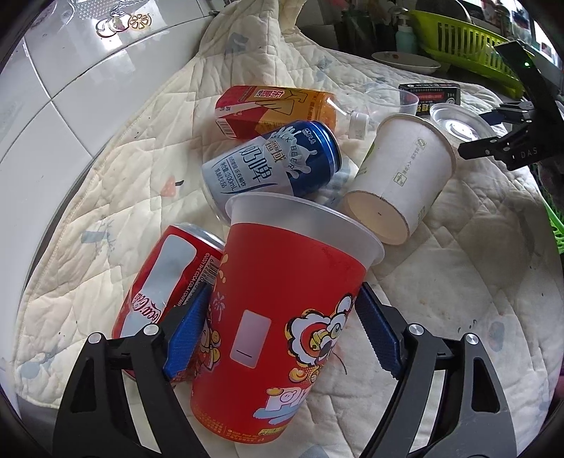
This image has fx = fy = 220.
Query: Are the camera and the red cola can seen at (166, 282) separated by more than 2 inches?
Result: yes
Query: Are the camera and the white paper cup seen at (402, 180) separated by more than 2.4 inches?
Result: yes
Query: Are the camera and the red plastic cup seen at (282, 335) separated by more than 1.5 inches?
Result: yes
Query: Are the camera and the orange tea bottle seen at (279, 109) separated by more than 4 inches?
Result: yes
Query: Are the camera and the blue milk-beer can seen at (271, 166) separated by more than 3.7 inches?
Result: yes
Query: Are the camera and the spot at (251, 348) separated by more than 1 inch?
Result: yes
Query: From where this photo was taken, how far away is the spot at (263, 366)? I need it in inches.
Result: 2.9 inches
